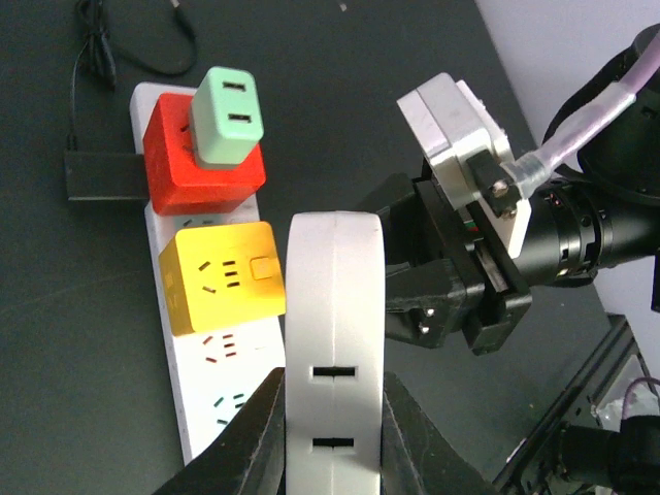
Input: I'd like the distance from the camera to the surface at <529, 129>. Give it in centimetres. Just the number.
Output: 65.2
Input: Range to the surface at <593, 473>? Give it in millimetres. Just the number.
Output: 454
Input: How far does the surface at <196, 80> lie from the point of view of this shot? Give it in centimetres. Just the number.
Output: 34.5
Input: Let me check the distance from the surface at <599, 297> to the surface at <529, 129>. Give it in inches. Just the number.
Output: 12.9
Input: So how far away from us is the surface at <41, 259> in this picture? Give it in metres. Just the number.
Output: 0.258
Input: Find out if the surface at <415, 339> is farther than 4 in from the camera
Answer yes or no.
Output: Yes.
